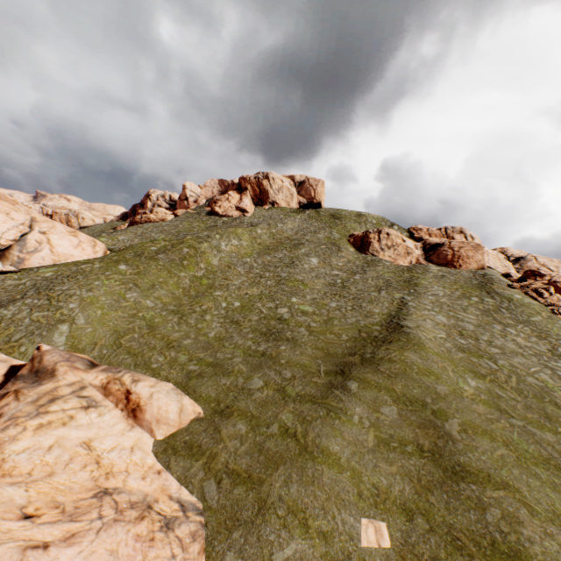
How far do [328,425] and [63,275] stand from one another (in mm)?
31098

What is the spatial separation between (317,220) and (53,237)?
54669 mm

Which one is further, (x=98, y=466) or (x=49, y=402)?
(x=49, y=402)

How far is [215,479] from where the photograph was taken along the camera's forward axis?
40.9 ft

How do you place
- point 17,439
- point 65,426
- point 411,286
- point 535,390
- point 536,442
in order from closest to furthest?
point 17,439 → point 65,426 → point 536,442 → point 535,390 → point 411,286

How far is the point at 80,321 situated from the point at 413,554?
88.0ft

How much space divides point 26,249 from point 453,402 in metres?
45.7

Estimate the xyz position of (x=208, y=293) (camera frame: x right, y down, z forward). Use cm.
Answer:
(-904, 159, 3506)

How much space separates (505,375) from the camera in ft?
68.5

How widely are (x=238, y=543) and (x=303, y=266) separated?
37.0 m

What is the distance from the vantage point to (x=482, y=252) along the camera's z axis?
47781 millimetres

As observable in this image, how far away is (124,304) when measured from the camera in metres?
28.2

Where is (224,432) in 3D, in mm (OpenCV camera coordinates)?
(-3018, 8247, 15211)

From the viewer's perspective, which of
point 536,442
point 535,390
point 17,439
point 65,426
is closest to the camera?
point 17,439

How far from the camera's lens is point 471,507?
38.0ft

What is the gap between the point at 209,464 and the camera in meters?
13.3

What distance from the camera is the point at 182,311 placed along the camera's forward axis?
30344mm

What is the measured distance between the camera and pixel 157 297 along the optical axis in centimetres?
3147

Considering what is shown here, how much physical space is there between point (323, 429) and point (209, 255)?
32.7 meters

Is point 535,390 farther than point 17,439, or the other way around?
point 535,390

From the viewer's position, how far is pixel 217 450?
14.0m

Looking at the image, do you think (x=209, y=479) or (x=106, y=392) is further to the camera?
(x=106, y=392)

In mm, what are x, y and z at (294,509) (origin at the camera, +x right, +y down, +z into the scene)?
(543, 9161, 11211)
